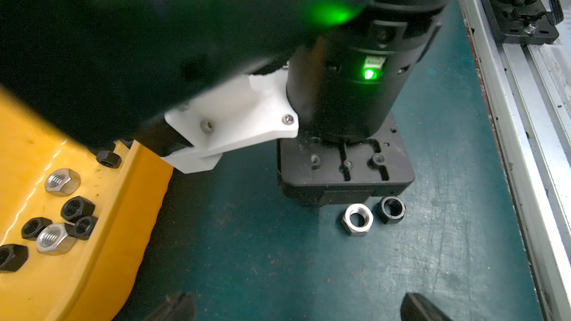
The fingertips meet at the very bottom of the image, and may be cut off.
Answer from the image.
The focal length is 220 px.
- Relative to my gripper, is the shiny silver nut at pixel (359,212) on the left or the right?
- Easy: right.
- how far r the fingers from the black nut at pixel (37,224)
- Distance is 0.266 meters.
- Tool tip moves 0.05 meters along its heading. Still short of the shiny silver nut at pixel (359,212) afterwards? Reply YES or NO.
- YES.
